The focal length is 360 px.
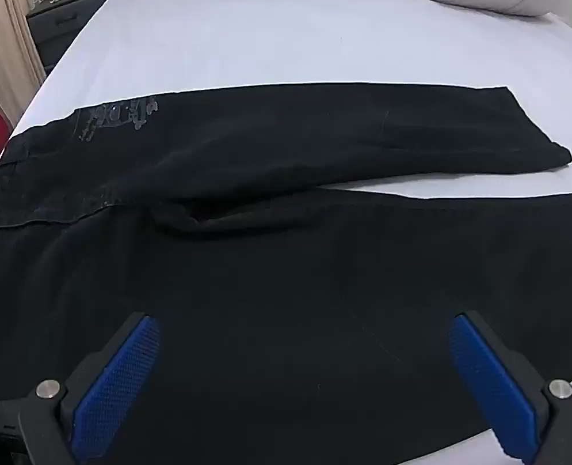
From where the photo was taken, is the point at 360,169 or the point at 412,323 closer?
the point at 412,323

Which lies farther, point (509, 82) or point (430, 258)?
point (509, 82)

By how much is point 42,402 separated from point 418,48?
637mm

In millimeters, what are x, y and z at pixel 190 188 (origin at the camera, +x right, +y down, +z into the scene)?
(-85, -38, 302)

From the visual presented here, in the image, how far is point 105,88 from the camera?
0.44 m

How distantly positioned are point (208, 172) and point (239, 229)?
68 millimetres

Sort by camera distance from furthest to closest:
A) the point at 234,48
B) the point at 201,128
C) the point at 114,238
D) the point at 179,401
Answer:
the point at 234,48 > the point at 201,128 > the point at 114,238 > the point at 179,401

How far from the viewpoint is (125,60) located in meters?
0.49

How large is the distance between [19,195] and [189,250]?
0.23m

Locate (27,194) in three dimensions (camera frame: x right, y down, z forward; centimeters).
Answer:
(-28.5, -3.6, 30.8)

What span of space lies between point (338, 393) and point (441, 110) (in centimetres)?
35.4

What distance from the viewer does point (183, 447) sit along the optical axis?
187mm

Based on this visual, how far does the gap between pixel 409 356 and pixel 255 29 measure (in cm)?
56.8

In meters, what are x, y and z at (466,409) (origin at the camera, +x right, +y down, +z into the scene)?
(0.122, 0.124, 0.196)

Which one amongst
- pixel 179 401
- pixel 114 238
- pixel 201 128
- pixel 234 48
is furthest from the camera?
pixel 234 48

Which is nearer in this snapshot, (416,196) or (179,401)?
(179,401)

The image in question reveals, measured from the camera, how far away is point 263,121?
370 mm

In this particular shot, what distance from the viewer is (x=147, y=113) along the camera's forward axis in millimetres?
387

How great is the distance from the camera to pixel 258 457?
18.5cm

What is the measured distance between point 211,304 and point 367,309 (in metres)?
0.11

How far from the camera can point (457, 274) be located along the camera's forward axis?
260 millimetres

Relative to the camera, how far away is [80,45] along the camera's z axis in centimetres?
57.0

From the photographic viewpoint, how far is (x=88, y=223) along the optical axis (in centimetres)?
28.3
